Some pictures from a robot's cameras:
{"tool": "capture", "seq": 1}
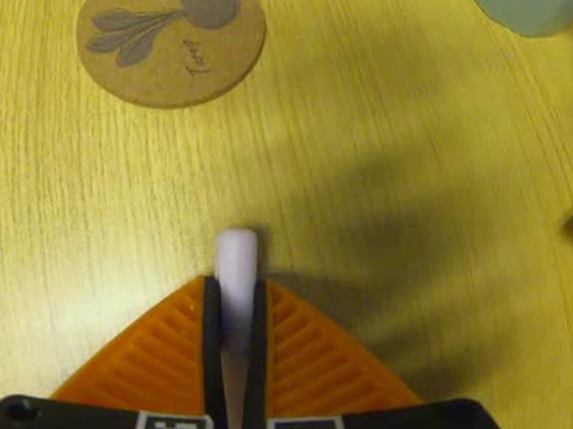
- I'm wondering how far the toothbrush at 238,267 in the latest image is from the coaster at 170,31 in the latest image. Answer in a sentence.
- A straight line from the coaster at 170,31 in the latest image to the toothbrush at 238,267 in the latest image would be 12.2 cm long.
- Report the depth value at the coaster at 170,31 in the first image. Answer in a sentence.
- The picture puts the coaster at 170,31 in the first image at a depth of 18.7 cm.
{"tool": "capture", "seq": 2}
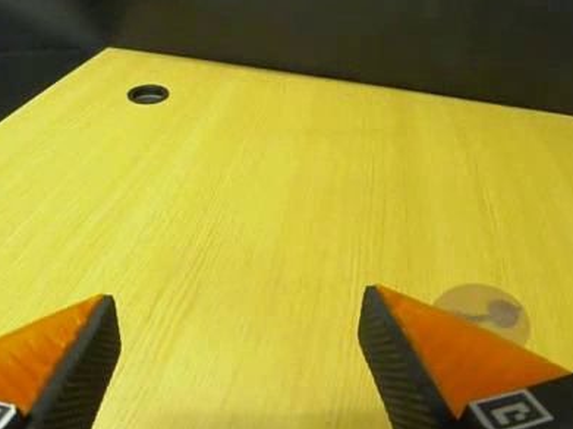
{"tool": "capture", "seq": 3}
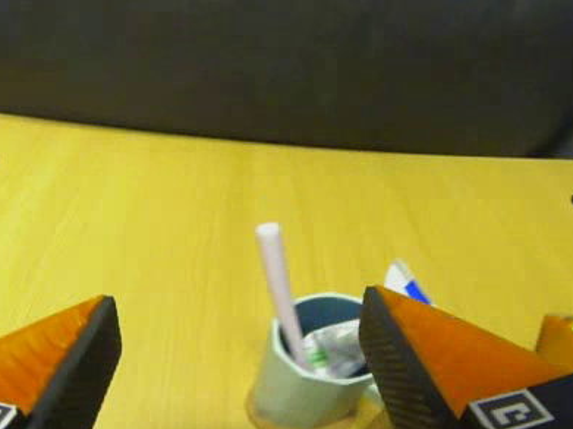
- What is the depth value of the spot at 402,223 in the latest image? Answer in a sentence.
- From where the picture was taken, the spot at 402,223 in the latest image is about 54.6 cm away.
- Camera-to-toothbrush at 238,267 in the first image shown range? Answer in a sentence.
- By my estimate, the toothbrush at 238,267 in the first image shown is 15.3 cm from the camera.
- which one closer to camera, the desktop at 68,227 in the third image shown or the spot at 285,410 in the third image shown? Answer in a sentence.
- Of the two, the desktop at 68,227 in the third image shown and the spot at 285,410 in the third image shown, the one nearest the camera is the spot at 285,410 in the third image shown.
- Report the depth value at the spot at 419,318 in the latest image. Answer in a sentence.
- From the lens, the spot at 419,318 in the latest image is about 13.9 cm away.
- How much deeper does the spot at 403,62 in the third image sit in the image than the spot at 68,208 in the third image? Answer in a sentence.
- The range offset of the spot at 403,62 in the third image beyond the spot at 68,208 in the third image is 11.5 cm.
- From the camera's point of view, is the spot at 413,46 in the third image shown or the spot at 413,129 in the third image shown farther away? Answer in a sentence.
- Of the spot at 413,129 in the third image shown and the spot at 413,46 in the third image shown, the more remote from the camera is the spot at 413,129 in the third image shown.
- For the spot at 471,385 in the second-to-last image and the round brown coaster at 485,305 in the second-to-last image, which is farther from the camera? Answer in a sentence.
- Between the round brown coaster at 485,305 in the second-to-last image and the spot at 471,385 in the second-to-last image, the one that lies farther from the camera is the round brown coaster at 485,305 in the second-to-last image.
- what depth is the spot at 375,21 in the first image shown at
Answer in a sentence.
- The spot at 375,21 in the first image shown sits 20.2 cm from the camera.
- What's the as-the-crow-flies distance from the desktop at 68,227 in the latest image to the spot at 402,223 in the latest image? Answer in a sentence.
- Going straight from the desktop at 68,227 in the latest image to the spot at 402,223 in the latest image covers 37.2 cm.
